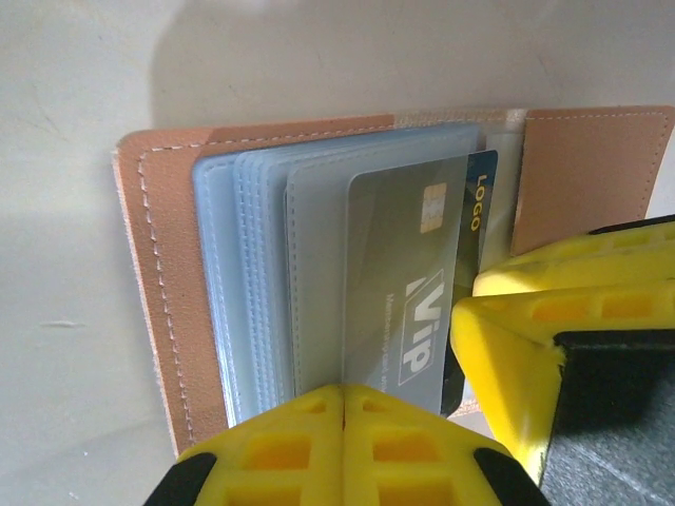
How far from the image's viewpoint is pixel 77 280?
71 mm

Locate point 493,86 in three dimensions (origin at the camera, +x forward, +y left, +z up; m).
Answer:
(0.111, -0.042, 0.044)

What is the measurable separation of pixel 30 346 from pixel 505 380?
0.09 meters

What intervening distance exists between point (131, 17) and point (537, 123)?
10.3 centimetres

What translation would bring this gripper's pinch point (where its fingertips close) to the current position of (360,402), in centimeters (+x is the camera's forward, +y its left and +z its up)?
(-1.3, -0.3, 0.6)

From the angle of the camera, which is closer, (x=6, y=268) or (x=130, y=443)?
(x=6, y=268)

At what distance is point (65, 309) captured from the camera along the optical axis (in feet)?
0.23

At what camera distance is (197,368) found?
0.274 ft

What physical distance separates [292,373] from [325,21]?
0.227 ft

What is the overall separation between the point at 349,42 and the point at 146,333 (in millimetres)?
71

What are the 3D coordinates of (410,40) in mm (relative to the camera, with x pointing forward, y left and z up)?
(92, -16, 47)

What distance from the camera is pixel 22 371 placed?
0.07 meters

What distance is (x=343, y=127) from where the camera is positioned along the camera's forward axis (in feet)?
0.29

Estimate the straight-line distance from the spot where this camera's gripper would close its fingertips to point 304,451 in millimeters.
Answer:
25

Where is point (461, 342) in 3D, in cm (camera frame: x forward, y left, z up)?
(10.3, -3.1, -2.2)

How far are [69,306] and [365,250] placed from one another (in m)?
0.06

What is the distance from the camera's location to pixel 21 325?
0.07 meters

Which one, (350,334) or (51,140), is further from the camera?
(350,334)

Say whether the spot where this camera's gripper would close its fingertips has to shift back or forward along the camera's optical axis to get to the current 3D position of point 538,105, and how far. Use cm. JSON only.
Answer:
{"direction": "forward", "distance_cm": 3.0}

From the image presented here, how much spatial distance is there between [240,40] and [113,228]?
4.0cm

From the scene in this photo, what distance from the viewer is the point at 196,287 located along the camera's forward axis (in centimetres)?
7.7

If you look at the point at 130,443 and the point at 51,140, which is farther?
the point at 130,443

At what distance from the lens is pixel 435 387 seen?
0.374 ft

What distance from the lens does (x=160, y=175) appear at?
0.07 meters

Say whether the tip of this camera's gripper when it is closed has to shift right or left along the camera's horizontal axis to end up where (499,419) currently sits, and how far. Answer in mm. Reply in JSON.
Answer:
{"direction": "right", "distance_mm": 33}
